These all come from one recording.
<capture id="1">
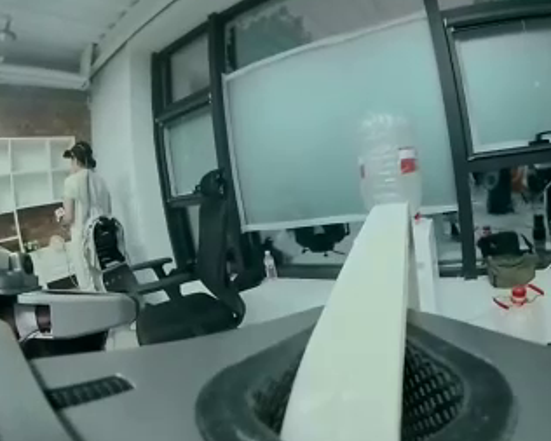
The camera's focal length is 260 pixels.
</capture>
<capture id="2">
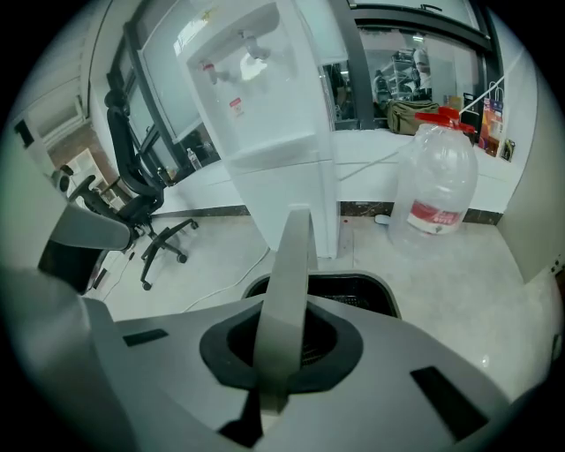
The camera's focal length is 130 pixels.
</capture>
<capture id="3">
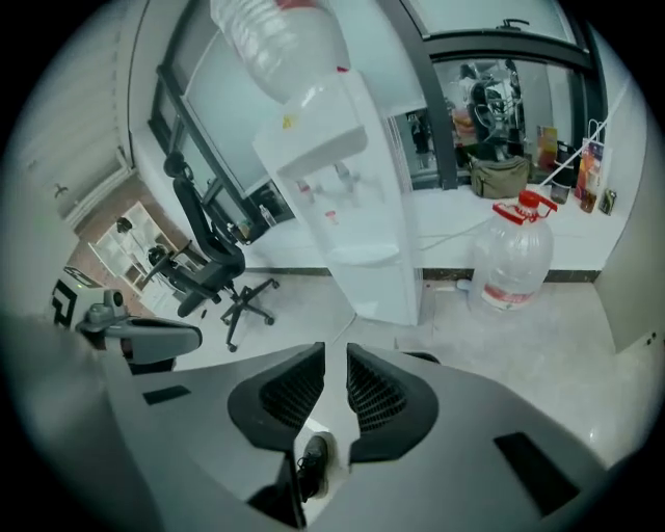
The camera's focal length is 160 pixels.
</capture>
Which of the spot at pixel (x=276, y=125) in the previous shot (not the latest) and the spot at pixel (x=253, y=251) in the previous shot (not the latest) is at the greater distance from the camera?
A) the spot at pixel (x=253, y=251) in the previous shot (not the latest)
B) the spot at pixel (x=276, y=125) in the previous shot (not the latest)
A
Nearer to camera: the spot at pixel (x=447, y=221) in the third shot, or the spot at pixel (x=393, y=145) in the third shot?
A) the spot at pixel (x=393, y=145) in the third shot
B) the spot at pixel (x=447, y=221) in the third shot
A
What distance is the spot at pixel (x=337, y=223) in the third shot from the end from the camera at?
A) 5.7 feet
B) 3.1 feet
A
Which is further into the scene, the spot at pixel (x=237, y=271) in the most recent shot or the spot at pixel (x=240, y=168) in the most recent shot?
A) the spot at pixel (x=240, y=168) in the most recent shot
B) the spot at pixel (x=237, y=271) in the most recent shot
A
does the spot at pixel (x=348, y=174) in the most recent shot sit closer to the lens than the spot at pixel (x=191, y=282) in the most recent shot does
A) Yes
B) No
A
